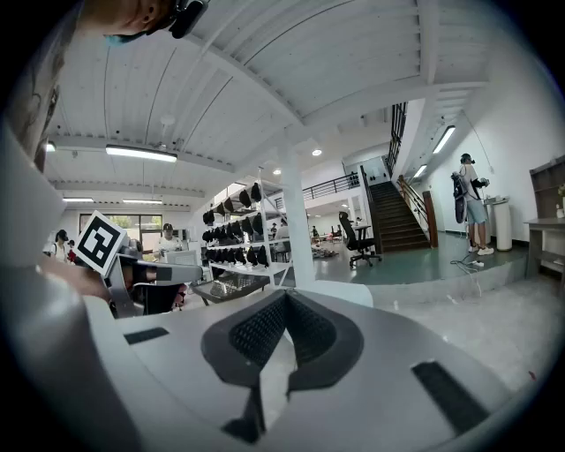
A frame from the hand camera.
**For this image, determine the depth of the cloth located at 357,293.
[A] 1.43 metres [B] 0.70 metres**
[B] 0.70 metres

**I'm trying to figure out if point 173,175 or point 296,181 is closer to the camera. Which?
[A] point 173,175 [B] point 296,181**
[B] point 296,181

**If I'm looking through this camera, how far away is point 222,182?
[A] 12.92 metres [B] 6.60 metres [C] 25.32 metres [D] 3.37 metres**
[D] 3.37 metres

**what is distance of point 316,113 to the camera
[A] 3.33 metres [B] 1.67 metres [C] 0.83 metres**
[B] 1.67 metres

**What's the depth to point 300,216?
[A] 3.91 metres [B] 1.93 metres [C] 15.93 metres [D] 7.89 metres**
[B] 1.93 metres

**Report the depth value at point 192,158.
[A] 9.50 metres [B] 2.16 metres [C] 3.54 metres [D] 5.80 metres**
[B] 2.16 metres

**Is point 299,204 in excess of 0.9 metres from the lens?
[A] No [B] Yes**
[B] Yes

